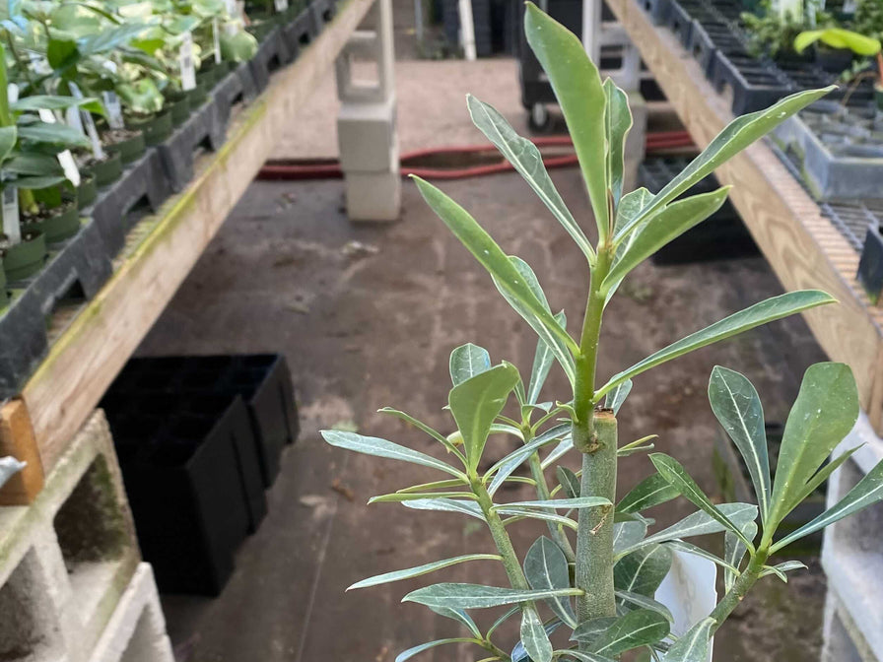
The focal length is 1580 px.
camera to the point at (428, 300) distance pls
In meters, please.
Approximately 4.04 metres.
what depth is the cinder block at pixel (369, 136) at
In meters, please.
It's about 4.56 metres away.
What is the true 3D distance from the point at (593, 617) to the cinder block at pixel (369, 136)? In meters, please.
My estimate is 3.61 metres.
